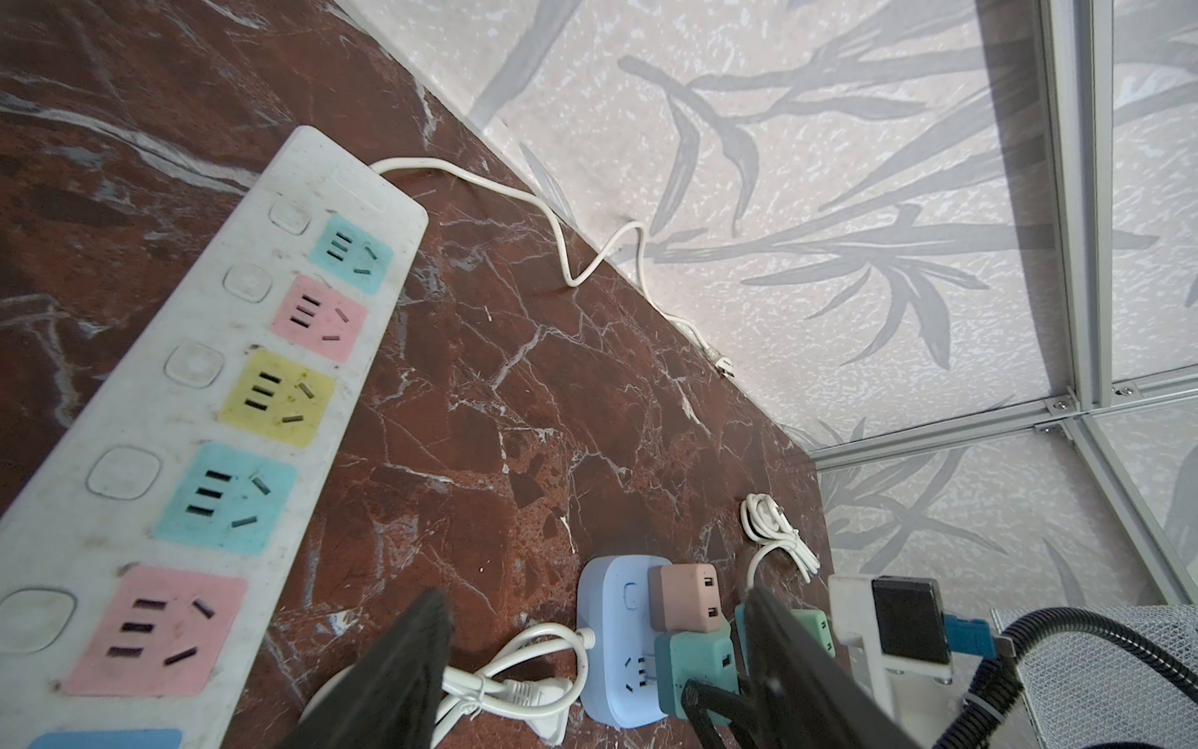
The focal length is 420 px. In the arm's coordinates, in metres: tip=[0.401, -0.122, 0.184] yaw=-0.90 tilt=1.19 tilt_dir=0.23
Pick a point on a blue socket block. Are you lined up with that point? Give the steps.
Blue socket block: at (234, 487)
Spot straight below the gripper: (322, 628)
Offset right in the picture: about -0.054 m
Offset up in the picture: about 0.044 m
Picture right, in the arm's axes = (cos(yaw), sin(yaw)) = (cos(-0.90), sin(-0.90)) = (0.622, -0.783)
Picture up, in the arm's axes = (-sin(yaw), cos(yaw)) = (0.783, 0.622)
Move = offset right * picture right + offset up * picture up = -0.054 * (0.622, -0.783) + 0.044 * (0.783, 0.622) = (0.001, 0.070) m
Target = tip + move = (0.401, -0.122) + (0.001, 0.070) = (0.402, -0.052) m
Length of the move = sqrt(0.001^2 + 0.070^2) = 0.070 m
Lined up (within 0.02 m)? 0.070 >= 0.02, so no
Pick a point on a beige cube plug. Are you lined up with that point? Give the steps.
Beige cube plug: at (684, 588)
Spot straight below the gripper: (322, 628)
Offset right in the picture: about 0.205 m
Offset up in the picture: about 0.022 m
Picture right, in the arm's axes = (cos(yaw), sin(yaw)) = (cos(-0.90), sin(-0.90)) = (0.622, -0.783)
Picture up, in the arm's axes = (-sin(yaw), cos(yaw)) = (0.783, 0.622)
Move = offset right * picture right + offset up * picture up = 0.205 * (0.622, -0.783) + 0.022 * (0.783, 0.622) = (0.145, -0.147) m
Target = tip + move = (0.401, -0.122) + (0.145, -0.147) = (0.546, -0.269) m
Length of the move = sqrt(0.145^2 + (-0.147)^2) = 0.206 m
Lined up (within 0.02 m)? 0.206 >= 0.02, so no
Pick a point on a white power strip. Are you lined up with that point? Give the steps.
White power strip: at (114, 513)
Spot straight below the gripper: (322, 628)
Offset right in the picture: about -0.082 m
Offset up in the picture: about 0.030 m
Picture right, in the arm's axes = (cos(yaw), sin(yaw)) = (cos(-0.90), sin(-0.90)) = (0.622, -0.783)
Picture up, in the arm's axes = (-sin(yaw), cos(yaw)) = (0.783, 0.622)
Move = offset right * picture right + offset up * picture up = -0.082 * (0.622, -0.783) + 0.030 * (0.783, 0.622) = (-0.028, 0.083) m
Target = tip + move = (0.401, -0.122) + (-0.028, 0.083) = (0.373, -0.039) m
Length of the move = sqrt((-0.028)^2 + 0.083^2) = 0.088 m
Lined up (within 0.02 m)? 0.088 >= 0.02, so no
